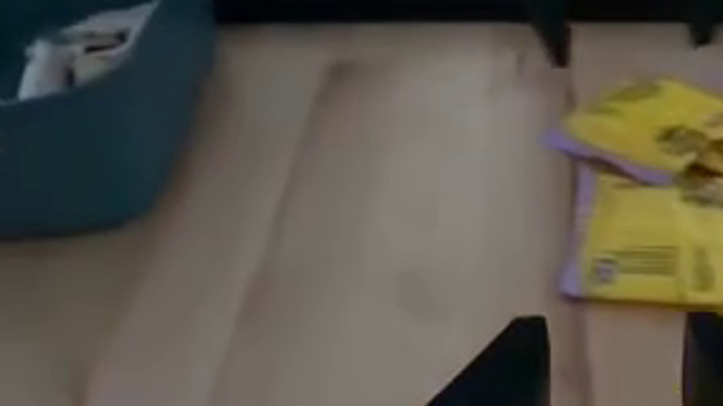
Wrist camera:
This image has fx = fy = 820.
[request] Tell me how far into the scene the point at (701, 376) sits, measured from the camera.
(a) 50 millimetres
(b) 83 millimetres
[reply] (b)
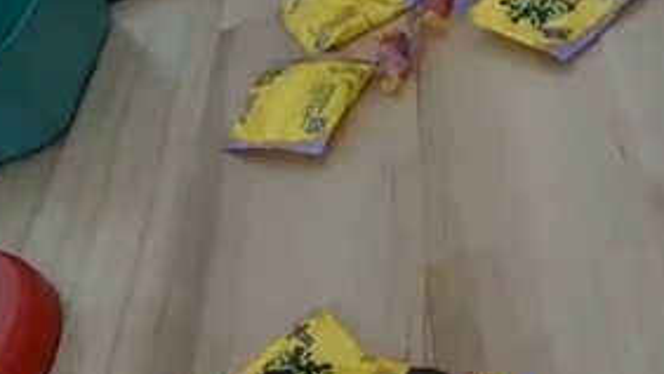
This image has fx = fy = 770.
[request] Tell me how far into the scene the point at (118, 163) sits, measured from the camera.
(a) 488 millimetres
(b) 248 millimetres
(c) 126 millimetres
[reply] (a)
